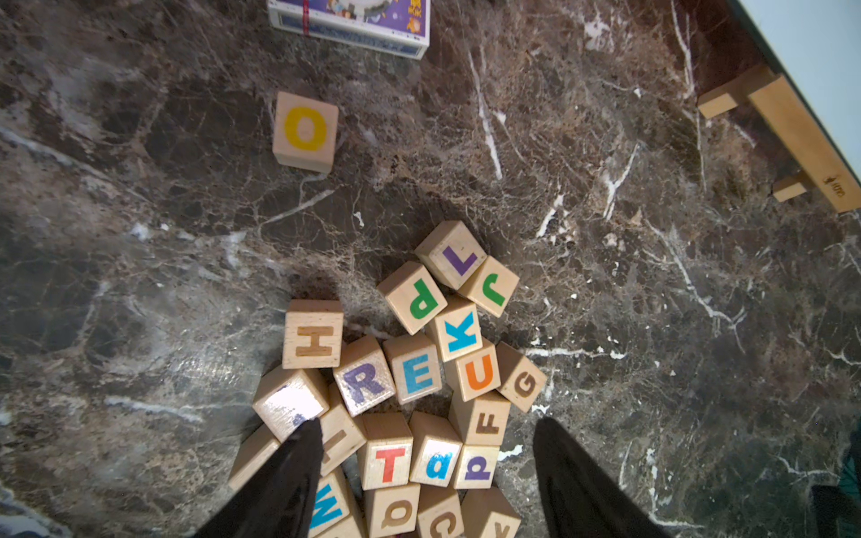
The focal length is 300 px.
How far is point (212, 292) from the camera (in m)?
0.172
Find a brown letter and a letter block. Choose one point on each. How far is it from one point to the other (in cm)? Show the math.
Brown letter: pixel (315, 350), depth ≈ 16.5 cm
Letter block: pixel (410, 292), depth ≈ 18.0 cm
Difference in the image plane ≈ 5.9 cm
Depth difference = 18.0 - 16.5 = 1.5 cm
Distance = √(difference in the image plane² + depth difference²) = √(5.9² + 1.5²) = 6.1 cm
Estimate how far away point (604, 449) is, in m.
0.289
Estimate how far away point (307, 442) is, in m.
0.085
